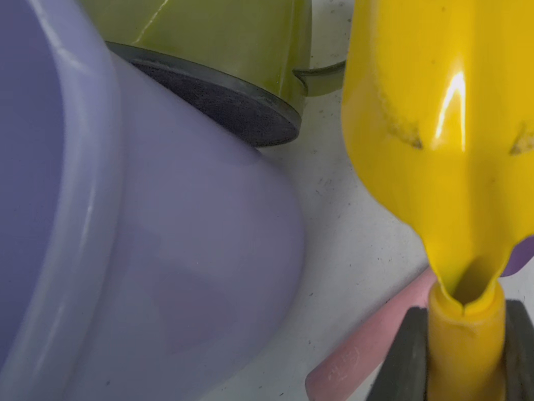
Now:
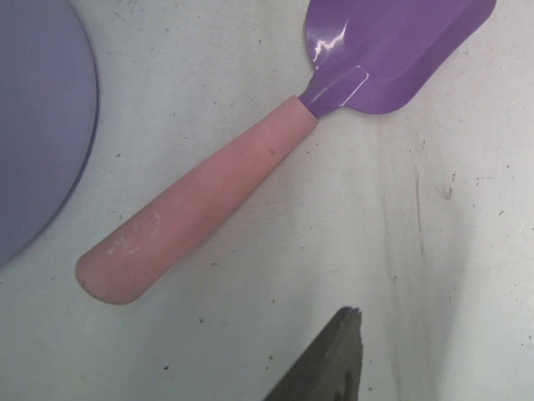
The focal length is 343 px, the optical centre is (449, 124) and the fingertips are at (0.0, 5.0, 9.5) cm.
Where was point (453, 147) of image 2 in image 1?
out of view
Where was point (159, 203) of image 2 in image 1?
[357, 342]
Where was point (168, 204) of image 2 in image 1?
[363, 343]
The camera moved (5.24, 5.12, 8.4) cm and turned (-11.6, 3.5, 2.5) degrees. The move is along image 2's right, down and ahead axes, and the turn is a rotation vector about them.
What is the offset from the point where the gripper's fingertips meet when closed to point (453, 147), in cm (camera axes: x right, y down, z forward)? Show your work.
Same point in image 1: out of view, so can't triangulate
Depth ≈ 17.1 cm
Right of the camera = (x − centre x) × depth / focal length = (453 − 449) × 17.1 / 343 = 0.2 cm
Down from the camera = (y − centre y) × depth / focal length = (147 − 124) × 17.1 / 343 = 1.1 cm
Offset = (right, down, depth) − fingertips = (0.2, 1.1, 17.1) − (0.0, 5.0, 9.5) = (0.2, -3.9, 7.6) cm
Between the fingers? no
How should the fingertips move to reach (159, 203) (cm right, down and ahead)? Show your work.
Same point in image 1: (357, 342)
Lens distortion: small
Corrected for the turn = (357, 342) rotated by (11.6, -3.5, -2.5) degrees = (352, 261)
Parallax in x = 352 − 159 = 193 px
Pixels from centre = 352 − 449 = -97 px
Depth = (focal length × move right − pixels from centre × move ahead) / parallax = (343 × 5.24 − (-97) × 8.4) / 193 = (1797.32 − (-814.8)) / 193 = 2612.12 / 193 = 13.5 cm
Right of the camera ≈ -11.5 cm
Down from the camera ≈ 2.9 cm
Offset = (right, down, depth) − fingertips = (-11.5, 2.9, 13.5) − (0.0, 5.0, 9.5) = (-11.5, -2.1, 4.0) cm
Between the fingers? no
